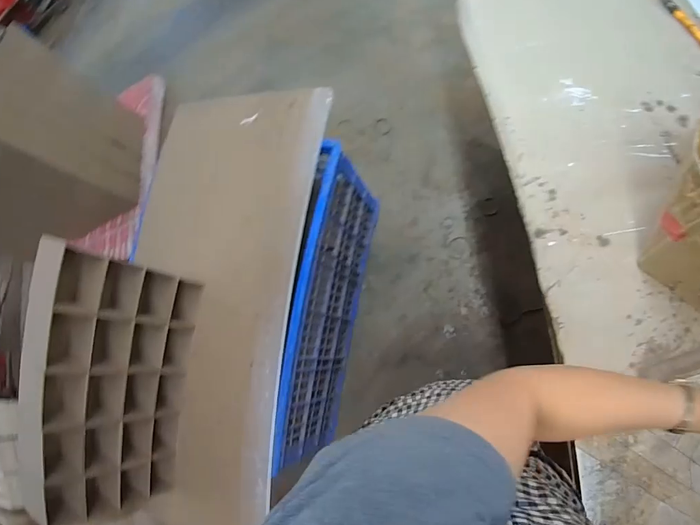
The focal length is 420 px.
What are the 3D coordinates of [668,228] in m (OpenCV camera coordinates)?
(0.388, -0.049, 0.409)

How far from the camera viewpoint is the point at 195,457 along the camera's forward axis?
0.933 meters

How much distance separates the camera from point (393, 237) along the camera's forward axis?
4.505 feet

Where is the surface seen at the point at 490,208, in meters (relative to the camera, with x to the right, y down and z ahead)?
(0.449, -0.177, 1.292)

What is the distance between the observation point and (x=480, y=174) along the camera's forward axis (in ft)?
4.382

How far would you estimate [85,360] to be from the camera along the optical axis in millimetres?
660

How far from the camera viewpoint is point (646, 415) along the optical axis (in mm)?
287

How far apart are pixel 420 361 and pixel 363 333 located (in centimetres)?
21.0

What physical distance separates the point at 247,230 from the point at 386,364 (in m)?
0.612

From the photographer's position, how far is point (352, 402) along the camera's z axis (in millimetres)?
1338

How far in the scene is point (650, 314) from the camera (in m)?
0.498

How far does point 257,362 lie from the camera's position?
0.929m

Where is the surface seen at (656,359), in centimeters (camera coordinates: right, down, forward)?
(44.3, 14.0, 48.1)

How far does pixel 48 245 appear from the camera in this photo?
63.2 centimetres

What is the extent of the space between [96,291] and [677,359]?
0.994 m
